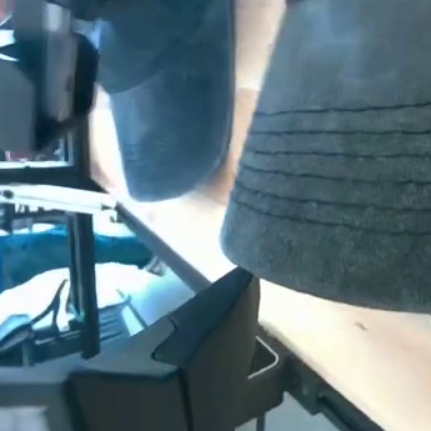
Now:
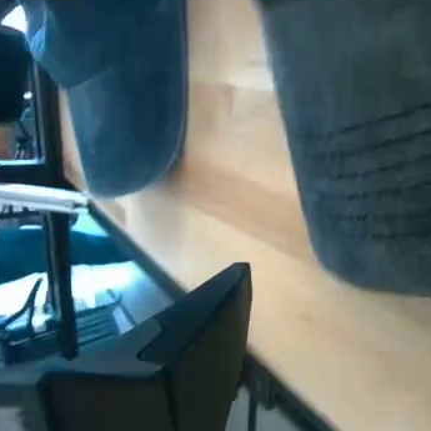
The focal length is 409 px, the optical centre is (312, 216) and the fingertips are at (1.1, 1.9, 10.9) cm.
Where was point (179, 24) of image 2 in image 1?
[227, 32]
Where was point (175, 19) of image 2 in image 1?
[223, 27]
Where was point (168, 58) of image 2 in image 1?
[215, 65]
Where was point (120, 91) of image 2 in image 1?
[167, 97]
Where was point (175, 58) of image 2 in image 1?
[222, 65]
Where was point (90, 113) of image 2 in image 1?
[136, 117]
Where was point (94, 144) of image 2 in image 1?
[139, 148]
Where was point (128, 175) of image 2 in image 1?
[171, 180]
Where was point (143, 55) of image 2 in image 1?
[191, 62]
